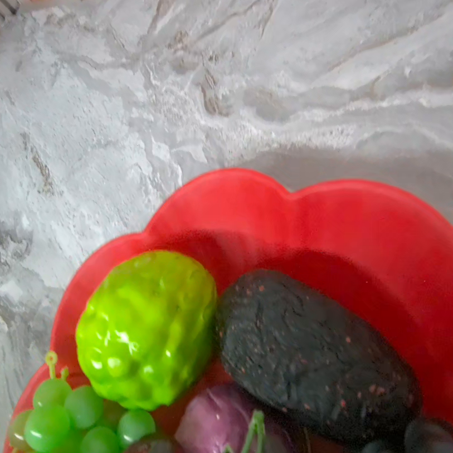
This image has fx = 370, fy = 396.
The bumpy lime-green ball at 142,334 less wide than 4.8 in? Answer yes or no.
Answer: Yes
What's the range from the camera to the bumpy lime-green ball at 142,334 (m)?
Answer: 0.157
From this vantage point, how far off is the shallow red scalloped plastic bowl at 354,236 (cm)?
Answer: 16.7
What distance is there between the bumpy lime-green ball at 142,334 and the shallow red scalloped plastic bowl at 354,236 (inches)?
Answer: 4.0
